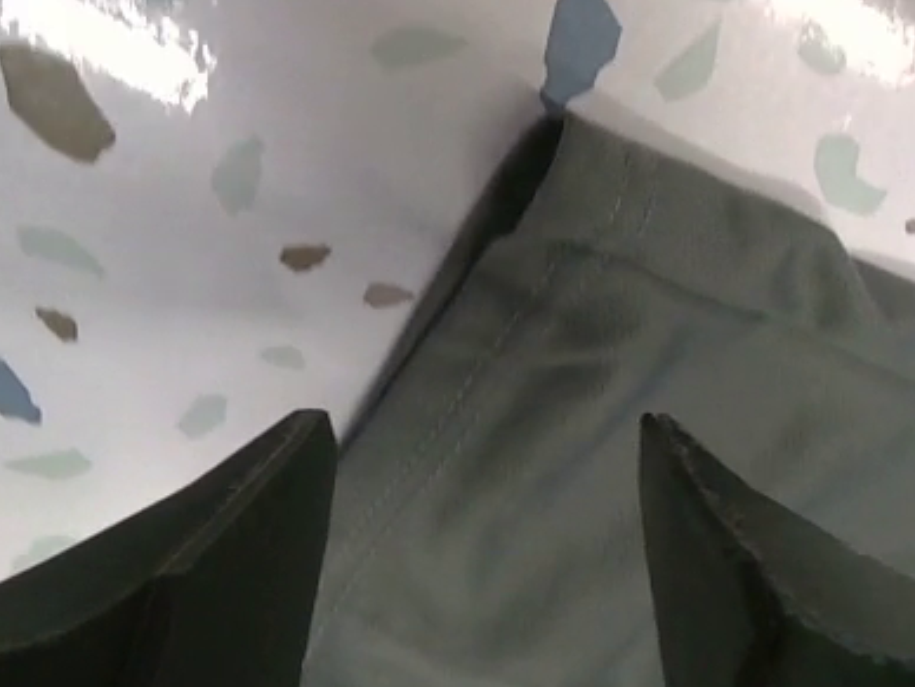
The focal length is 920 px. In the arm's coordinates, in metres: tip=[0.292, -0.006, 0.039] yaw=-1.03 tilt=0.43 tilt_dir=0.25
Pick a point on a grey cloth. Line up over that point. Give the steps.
Grey cloth: pixel (484, 659)
Spot straight below the gripper: (468, 341)
Gap right in the picture ≈ 0.002 m
Gap up in the picture ≈ -0.084 m
Picture right, in the arm's axes = (cos(yaw), sin(yaw)) = (cos(-1.03), sin(-1.03)) = (0.515, -0.857)
Picture up, in the arm's axes = (-sin(yaw), cos(yaw)) = (0.857, 0.515)
Move = gap right × picture right + gap up × picture up = 0.002 × (0.515, -0.857) + (-0.084) × (0.857, 0.515) = (-0.071, -0.045) m
New position = tip + move = (0.292, -0.006) + (-0.071, -0.045) = (0.221, -0.051) m
Distance to move = √((-0.071)² + (-0.045)²) = 0.084 m
Lined up already (within 0.02 m)? 0.084 ≥ 0.02, so no
